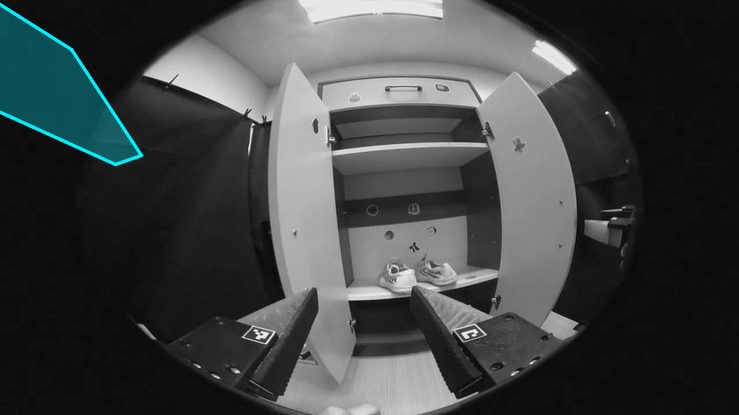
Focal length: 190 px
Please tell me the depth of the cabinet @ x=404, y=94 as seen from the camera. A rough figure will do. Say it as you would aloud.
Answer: Eighteen inches
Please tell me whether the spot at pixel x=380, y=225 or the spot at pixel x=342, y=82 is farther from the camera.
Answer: The spot at pixel x=380, y=225
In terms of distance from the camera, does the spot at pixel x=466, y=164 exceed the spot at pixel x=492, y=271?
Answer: Yes
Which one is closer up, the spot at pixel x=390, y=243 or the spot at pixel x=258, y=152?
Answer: The spot at pixel x=390, y=243
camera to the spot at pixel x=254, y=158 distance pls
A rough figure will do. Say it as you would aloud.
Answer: Thirty-six inches
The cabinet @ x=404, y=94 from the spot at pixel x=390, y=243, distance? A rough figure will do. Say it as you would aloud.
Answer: Twenty-three inches
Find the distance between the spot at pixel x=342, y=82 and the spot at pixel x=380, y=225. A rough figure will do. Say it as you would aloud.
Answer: Twenty-four inches
